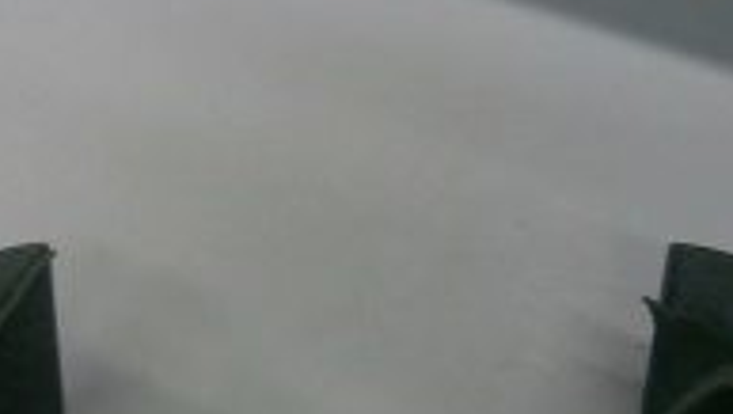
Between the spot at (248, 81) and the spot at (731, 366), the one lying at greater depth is the spot at (248, 81).
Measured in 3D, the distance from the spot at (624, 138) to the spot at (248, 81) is 0.058 metres.
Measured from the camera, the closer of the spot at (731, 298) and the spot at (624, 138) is the spot at (731, 298).
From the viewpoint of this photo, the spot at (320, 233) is 0.117 metres away.
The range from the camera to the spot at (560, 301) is 0.116 metres.
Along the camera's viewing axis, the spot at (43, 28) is 0.132 metres out.
